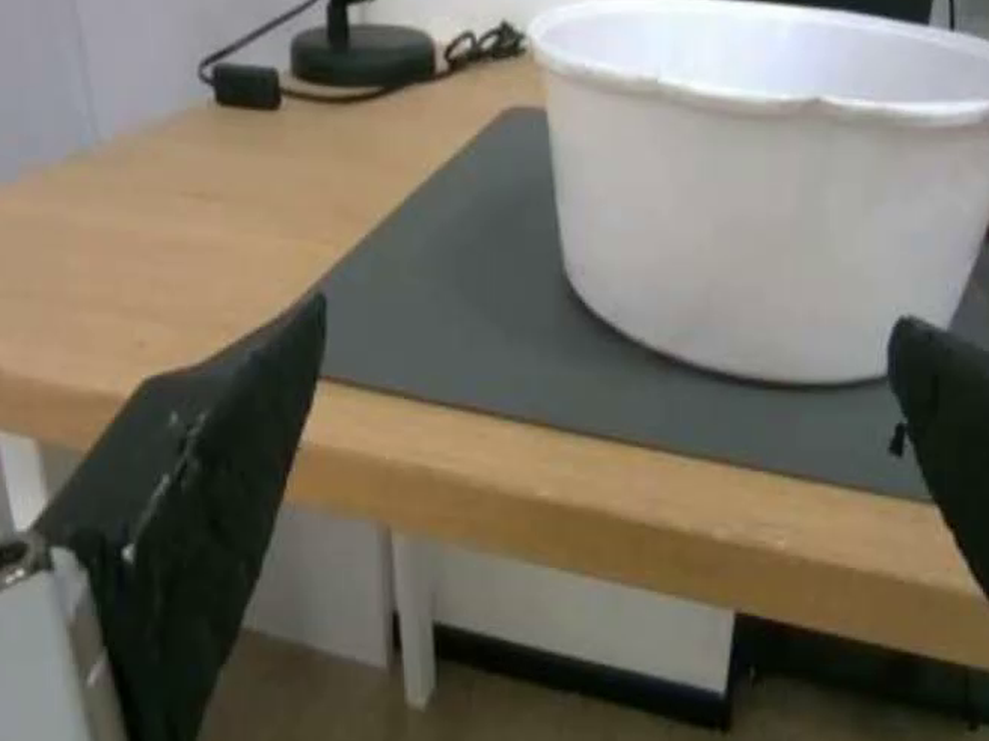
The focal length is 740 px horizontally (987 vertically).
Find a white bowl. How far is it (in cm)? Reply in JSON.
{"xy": [777, 175], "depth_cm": 26.3}
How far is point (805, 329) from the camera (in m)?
0.291
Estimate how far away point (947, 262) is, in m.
0.291
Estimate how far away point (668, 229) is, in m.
0.286
